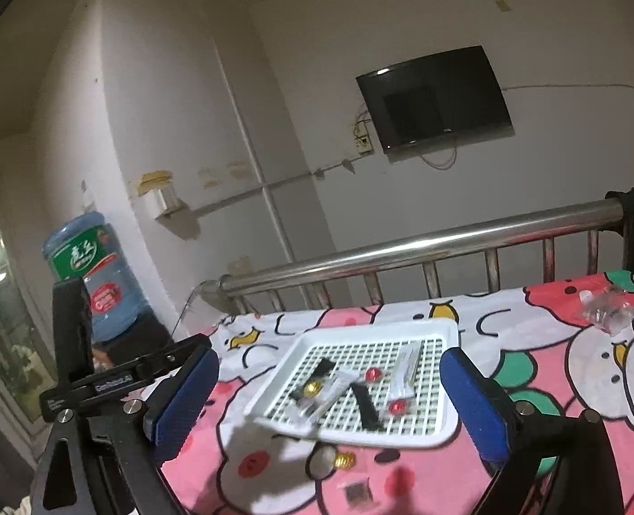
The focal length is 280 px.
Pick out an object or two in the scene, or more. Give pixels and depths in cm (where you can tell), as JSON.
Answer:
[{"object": "small dark square snack", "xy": [358, 494], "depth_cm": 21.7}, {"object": "white perforated tray", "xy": [436, 437], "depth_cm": 23.5}, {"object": "blue water jug", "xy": [95, 276]}, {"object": "steel bed rail", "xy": [418, 244], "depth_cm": 54.7}, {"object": "gold candy", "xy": [313, 389], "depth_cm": 39.7}]

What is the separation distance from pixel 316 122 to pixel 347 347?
4.681 feet

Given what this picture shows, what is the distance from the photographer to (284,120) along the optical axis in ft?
4.959

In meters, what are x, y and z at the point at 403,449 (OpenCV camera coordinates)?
(0.105, 0.236, 0.269)

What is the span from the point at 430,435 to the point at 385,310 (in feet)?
1.208

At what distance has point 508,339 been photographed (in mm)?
357

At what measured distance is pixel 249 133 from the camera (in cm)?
120.1

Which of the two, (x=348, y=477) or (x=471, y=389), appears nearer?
(x=471, y=389)

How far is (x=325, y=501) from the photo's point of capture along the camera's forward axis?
228 mm

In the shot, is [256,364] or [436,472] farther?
[256,364]

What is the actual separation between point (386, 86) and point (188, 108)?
0.984 m

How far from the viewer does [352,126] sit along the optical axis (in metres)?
1.463

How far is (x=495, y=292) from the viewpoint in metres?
0.484

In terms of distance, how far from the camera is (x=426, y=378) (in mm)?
359

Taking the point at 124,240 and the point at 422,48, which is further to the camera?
the point at 422,48

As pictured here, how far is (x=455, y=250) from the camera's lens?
517 millimetres

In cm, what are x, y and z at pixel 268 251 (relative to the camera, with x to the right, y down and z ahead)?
(-21.5, -2.8, 120.3)
